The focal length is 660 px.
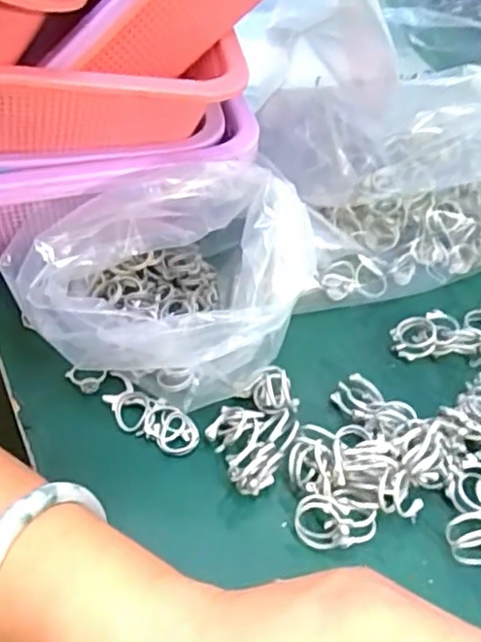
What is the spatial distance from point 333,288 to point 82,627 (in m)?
0.288

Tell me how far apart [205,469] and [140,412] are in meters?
0.050

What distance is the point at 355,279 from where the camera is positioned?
1.458 feet

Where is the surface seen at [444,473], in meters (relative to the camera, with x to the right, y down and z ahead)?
(0.105, 0.079, 0.349)

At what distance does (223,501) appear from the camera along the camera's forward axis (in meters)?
0.339

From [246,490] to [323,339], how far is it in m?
0.118

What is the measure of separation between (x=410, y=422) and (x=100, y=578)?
7.77 inches

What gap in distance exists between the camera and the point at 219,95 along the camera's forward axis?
35.9cm

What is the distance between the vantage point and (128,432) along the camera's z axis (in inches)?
14.16

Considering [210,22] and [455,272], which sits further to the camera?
[455,272]

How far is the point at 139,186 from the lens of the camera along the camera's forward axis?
0.365 meters

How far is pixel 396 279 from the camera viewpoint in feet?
1.492

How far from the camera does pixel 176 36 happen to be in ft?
1.219

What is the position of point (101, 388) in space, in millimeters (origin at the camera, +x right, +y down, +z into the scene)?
(-80, 39, 379)

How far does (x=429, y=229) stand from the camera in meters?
0.469

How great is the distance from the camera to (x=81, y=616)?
0.204 meters

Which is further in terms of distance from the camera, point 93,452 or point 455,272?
point 455,272

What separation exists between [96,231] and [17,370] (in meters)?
0.093

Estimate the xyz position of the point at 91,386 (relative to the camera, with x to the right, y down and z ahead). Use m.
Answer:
(-0.085, 0.037, 0.375)

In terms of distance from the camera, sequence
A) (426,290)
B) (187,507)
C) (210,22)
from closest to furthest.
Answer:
(187,507) < (210,22) < (426,290)

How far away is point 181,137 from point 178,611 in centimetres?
28.4

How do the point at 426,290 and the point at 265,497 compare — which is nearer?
the point at 265,497

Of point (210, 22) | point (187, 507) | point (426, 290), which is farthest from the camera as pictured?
point (426, 290)
